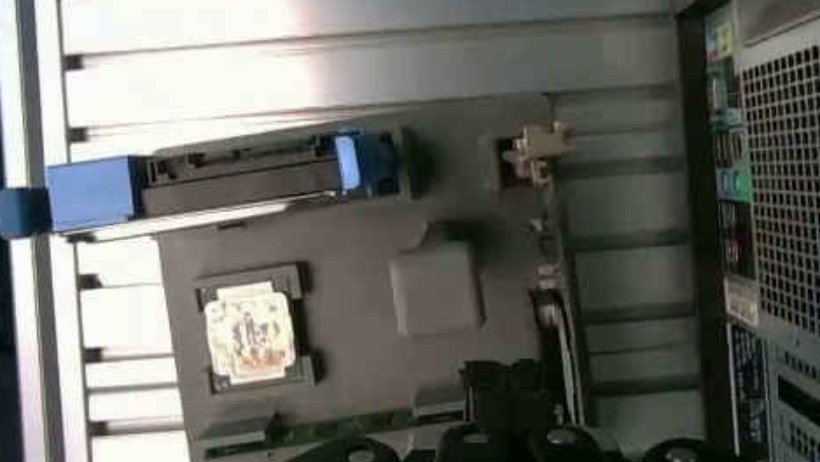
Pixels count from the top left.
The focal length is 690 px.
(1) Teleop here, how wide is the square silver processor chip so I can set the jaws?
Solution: About 4.4 centimeters
